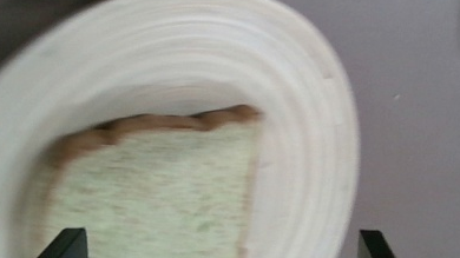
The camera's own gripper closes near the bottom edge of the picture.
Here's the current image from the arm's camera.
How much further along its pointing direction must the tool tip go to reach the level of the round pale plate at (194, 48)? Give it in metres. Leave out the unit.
0.118
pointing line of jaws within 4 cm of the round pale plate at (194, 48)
no
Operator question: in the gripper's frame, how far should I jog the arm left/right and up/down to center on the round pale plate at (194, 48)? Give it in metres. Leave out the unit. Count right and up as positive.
-0.024, 0.073
